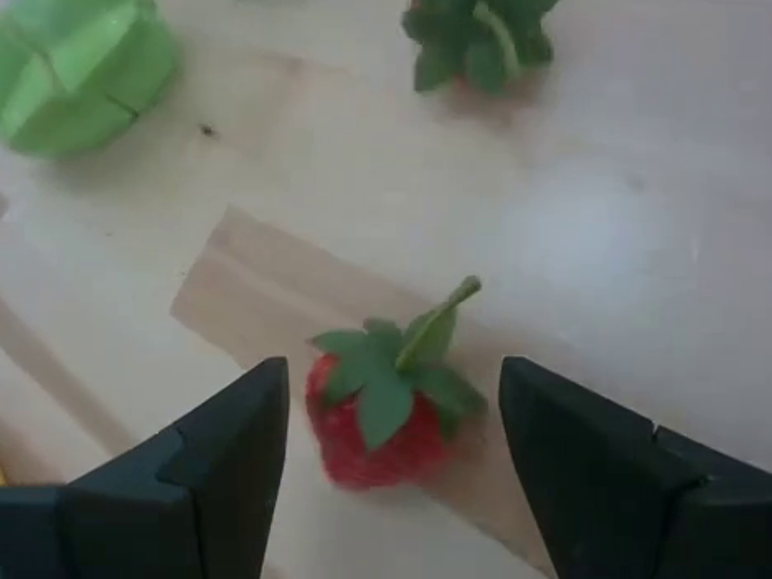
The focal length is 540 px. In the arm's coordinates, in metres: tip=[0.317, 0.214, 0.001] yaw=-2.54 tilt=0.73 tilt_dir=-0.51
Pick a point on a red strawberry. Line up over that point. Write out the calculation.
Red strawberry: at (385, 418)
Where the gripper would land: (398, 376)
Gap right in the image ≈ 0.002 m
Gap up in the image ≈ -0.009 m
Image right, in the arm's axes = (cos(yaw), sin(yaw)) = (cos(-2.54), sin(-2.54)) = (-0.824, -0.566)
Image up, in the arm's axes = (-sin(yaw), cos(yaw)) = (0.566, -0.824)
Move = gap right × image right + gap up × image up = 0.002 × (-0.824, -0.566) + (-0.009) × (0.566, -0.824) = (-0.007, 0.006) m
Target = tip + move = (0.317, 0.214) + (-0.007, 0.006) = (0.310, 0.220) m
Distance to move = √((-0.007)² + 0.006²) = 0.009 m
Lined up before moving (within 0.02 m)? 0.009 < 0.02, so yes
